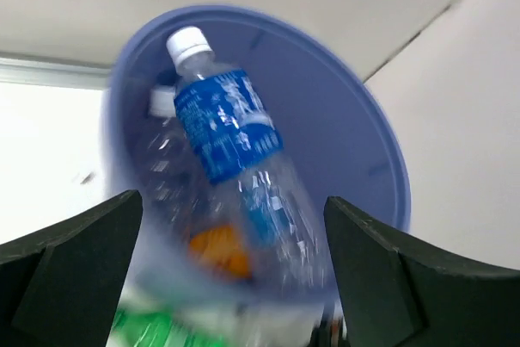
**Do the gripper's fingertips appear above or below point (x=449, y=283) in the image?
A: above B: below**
A

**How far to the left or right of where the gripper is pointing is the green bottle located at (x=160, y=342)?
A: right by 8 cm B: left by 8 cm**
B

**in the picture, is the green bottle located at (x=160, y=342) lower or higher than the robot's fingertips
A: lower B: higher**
A

